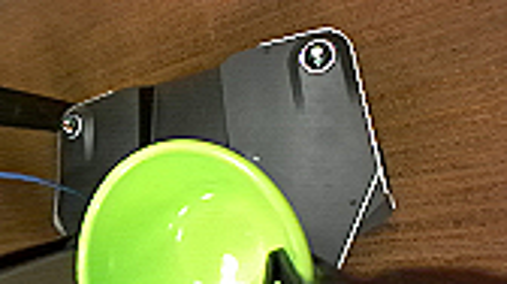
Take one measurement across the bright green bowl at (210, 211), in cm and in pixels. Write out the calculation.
Physical span ~ 10.8 cm
Edges: (86, 211), (294, 211)
Span in pixels = 294 - 86 = 208 px
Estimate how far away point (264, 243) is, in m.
0.15
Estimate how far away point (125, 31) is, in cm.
86.8
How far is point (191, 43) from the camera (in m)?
0.77
